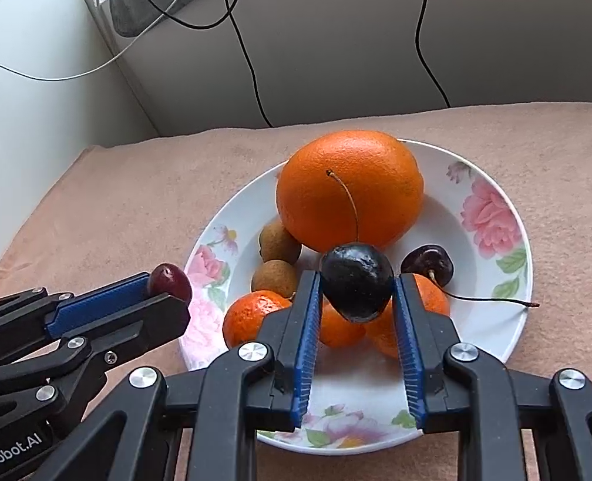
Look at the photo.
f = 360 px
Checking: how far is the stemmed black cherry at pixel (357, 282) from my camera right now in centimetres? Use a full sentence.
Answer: The z-distance from the camera to the stemmed black cherry at pixel (357, 282) is 11.2 centimetres.
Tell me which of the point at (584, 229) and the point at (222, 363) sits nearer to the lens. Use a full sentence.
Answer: Comparing the point at (584, 229) with the point at (222, 363), the nearer to the camera is the point at (222, 363).
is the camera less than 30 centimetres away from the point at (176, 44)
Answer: no
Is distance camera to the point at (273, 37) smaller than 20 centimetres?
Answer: no
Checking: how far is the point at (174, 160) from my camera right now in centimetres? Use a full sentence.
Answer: Along the camera's viewing axis, the point at (174, 160) is 35.7 centimetres out.
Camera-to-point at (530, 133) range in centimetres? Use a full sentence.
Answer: By my estimate, the point at (530, 133) is 21.1 centimetres from the camera.
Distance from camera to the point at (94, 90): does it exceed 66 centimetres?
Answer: no
